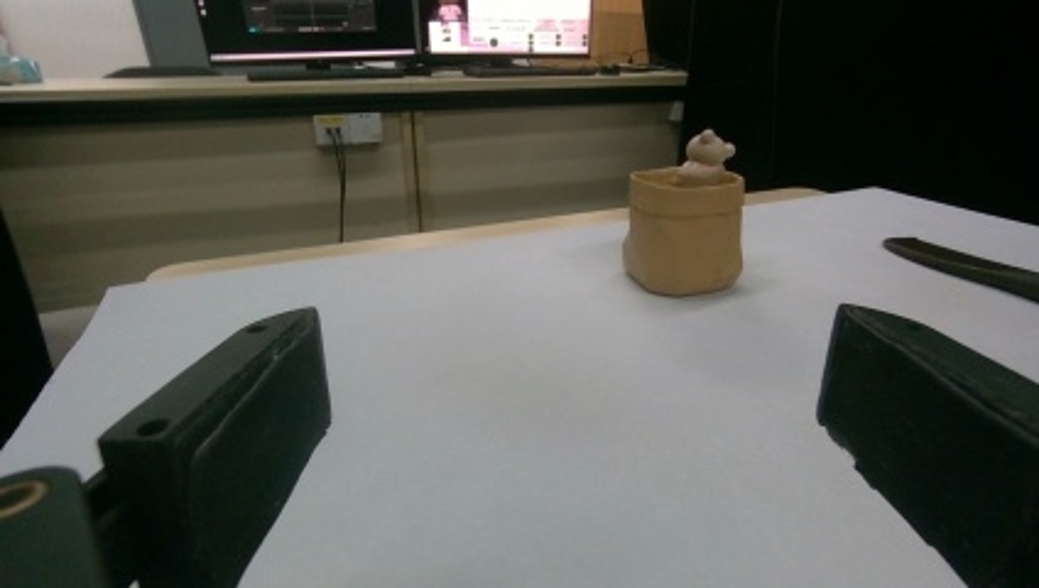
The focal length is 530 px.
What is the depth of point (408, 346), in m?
0.314
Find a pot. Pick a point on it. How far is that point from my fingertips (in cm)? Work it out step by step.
Where the fingertips would meet: pixel (565, 329), depth ≈ 11.4 cm
Pot: pixel (682, 229), depth ≈ 35.4 cm
Ahead = object depth - fingertip depth = 35.4 - 11.4 = 24.0 cm
Right of the fingertips ≈ 9.8 cm
Down from the fingertips ≈ -5.1 cm
Total distance = √(ahead² + right² + down²) = √(24.0² + 9.8² + (-5.1)²) = 26.4 cm
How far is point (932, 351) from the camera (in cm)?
7.4
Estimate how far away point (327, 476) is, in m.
0.219
